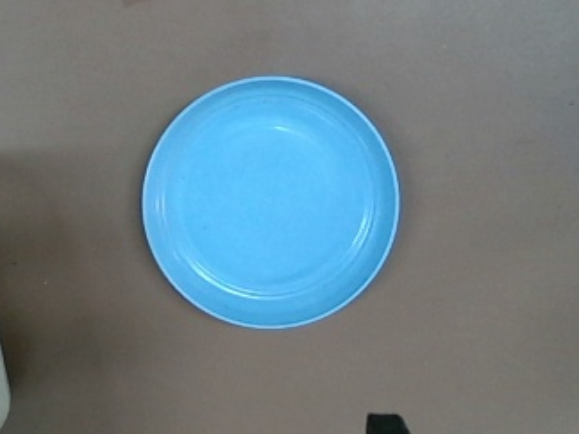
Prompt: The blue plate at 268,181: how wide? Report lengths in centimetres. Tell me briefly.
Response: 20 cm wide.

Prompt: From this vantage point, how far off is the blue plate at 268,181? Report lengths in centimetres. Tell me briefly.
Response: About 55 cm from the camera.

